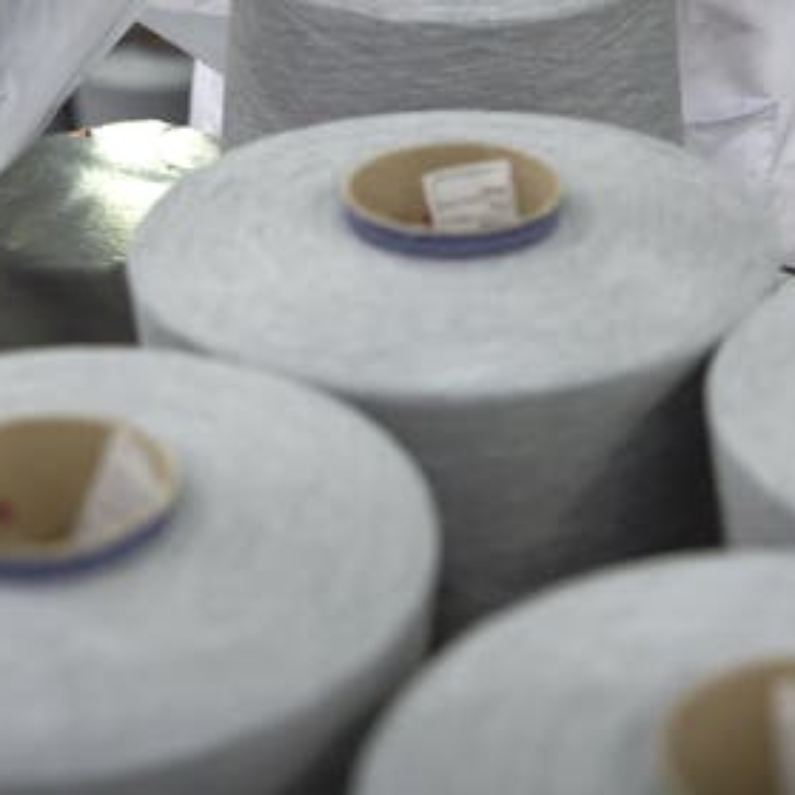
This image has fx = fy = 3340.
how far away is the large yarn spool near 480,323 from the camera in this shot
Tell me briefly.
Answer: The z-distance from the camera to the large yarn spool near 480,323 is 102.8cm.
how far away is the spot at 411,226 from the camera in this shot
Tell me briefly.
Answer: The z-distance from the camera to the spot at 411,226 is 107.6cm.
how far away is the cardboard spool core near 41,494 from the camera in this shot
Tell me briefly.
Answer: The z-distance from the camera to the cardboard spool core near 41,494 is 97.9cm.
how far away is the spot at 263,266 from the camera in this shot
Tell me briefly.
Answer: The z-distance from the camera to the spot at 263,266 is 106.9cm.
how far away is the spot at 602,61 from the camera in this shot
Tell me briefly.
Answer: The z-distance from the camera to the spot at 602,61 is 120.3cm.
